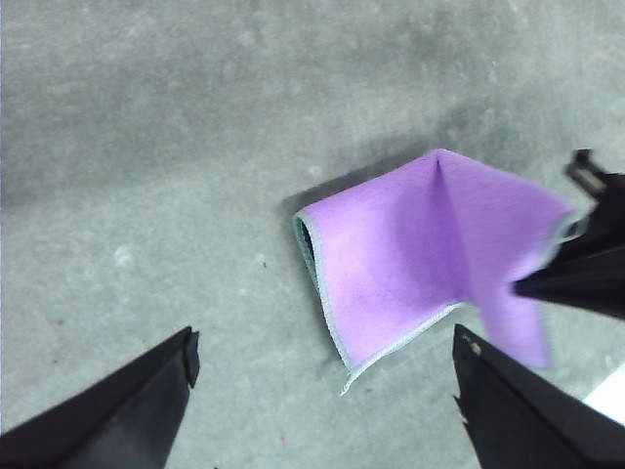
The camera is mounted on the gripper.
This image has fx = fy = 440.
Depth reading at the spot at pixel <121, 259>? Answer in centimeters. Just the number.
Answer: 24.0
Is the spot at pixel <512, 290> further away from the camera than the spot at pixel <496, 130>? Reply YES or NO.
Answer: NO
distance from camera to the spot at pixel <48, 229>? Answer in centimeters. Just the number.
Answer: 22.4
